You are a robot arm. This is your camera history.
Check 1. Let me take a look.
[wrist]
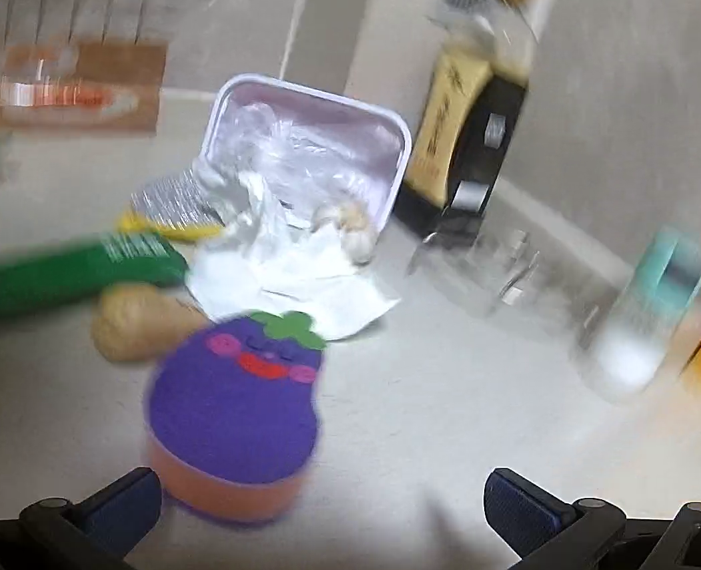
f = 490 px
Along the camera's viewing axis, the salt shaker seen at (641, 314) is 12.6 in out.
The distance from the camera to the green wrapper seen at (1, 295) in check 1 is 8.8 in.
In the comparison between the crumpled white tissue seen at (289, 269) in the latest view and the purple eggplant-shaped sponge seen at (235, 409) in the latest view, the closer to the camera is the purple eggplant-shaped sponge.
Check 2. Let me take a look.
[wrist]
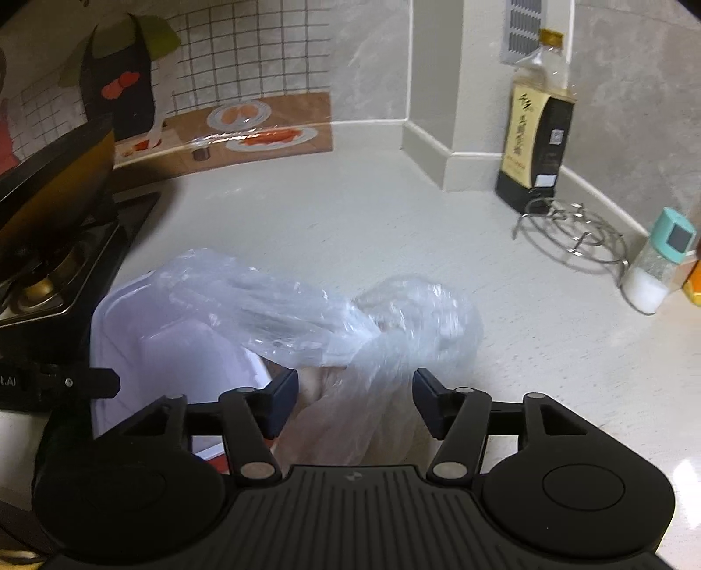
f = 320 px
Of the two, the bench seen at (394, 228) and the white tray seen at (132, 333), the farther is the bench.
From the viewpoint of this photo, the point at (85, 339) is 9.9 in away.
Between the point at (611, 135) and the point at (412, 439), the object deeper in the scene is the point at (611, 135).
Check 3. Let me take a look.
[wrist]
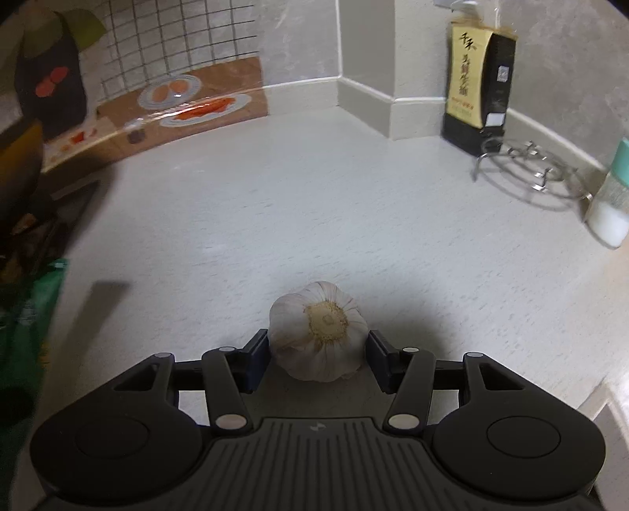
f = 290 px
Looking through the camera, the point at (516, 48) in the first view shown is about 15.8 in away.
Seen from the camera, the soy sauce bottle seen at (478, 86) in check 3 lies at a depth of 10.7 in.
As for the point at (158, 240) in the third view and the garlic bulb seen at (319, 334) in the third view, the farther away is the point at (158, 240) in the third view.
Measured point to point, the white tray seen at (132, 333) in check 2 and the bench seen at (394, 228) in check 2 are 11.7 in apart.
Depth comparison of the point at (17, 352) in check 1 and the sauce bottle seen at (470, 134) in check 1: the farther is the sauce bottle seen at (470, 134) in check 1.
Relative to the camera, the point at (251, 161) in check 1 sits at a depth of 16.7 in.
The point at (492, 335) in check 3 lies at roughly 6.5 in from the camera.
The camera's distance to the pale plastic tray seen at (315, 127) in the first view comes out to 16.4 in.
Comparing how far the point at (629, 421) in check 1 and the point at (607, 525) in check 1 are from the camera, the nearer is the point at (607, 525) in check 1.
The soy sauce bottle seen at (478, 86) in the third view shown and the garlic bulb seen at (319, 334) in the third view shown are 13.8 in apart.
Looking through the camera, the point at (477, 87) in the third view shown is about 10.7 in away.
